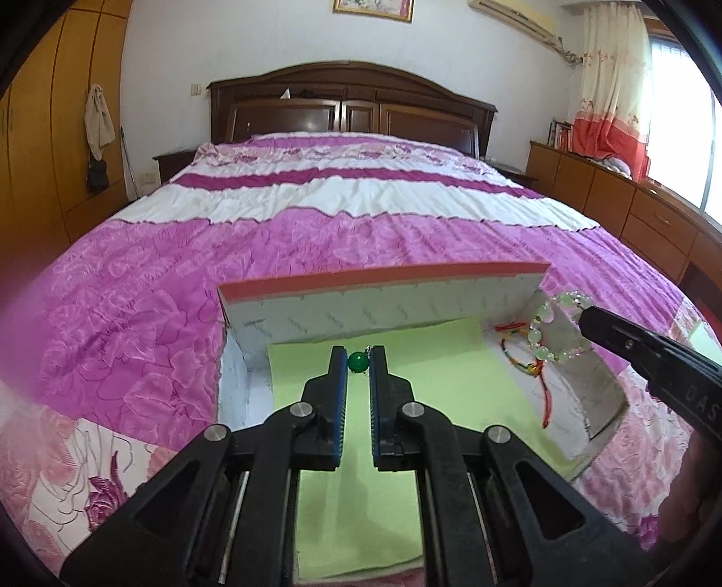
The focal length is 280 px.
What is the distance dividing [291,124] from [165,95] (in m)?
1.058

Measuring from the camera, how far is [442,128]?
161.9cm

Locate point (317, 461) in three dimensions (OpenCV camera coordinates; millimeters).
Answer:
(-11, 48, 65)

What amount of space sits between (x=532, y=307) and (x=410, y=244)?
0.195 m

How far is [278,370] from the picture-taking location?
0.649 ft

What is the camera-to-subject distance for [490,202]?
685 millimetres

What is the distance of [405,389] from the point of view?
0.291 ft

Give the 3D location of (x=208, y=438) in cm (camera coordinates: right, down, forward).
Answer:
(-4.1, 4.2, 6.1)

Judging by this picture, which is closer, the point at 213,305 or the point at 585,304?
the point at 585,304

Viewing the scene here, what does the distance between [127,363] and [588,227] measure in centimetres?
110.1

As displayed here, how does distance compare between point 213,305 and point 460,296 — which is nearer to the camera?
point 460,296

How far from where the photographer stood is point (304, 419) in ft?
0.241

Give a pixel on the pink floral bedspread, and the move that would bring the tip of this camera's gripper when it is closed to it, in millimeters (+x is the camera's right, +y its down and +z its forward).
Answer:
(136,316), offset (-221, -6, 83)

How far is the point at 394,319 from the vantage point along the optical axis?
8.30 inches

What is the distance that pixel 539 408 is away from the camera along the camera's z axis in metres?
0.177

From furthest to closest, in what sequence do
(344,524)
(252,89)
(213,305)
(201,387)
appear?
1. (252,89)
2. (213,305)
3. (201,387)
4. (344,524)

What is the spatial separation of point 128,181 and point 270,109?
4.378ft

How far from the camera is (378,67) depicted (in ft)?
4.619

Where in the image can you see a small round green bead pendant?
(358,361)
